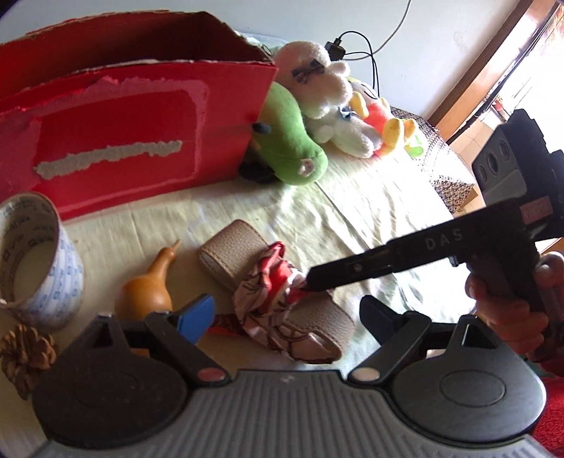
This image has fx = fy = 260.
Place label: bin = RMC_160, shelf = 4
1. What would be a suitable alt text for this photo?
A black gripper reaches toward a crumpled wrapper among assorted objects, with a red box and plush toys behind.
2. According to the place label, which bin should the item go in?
The item should go in bin RMC_160.
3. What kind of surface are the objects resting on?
A pale, cloth-like surface
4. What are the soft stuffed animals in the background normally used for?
They are normally used as toys for playing with or cuddling.
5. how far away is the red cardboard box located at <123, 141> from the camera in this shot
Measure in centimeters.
15cm
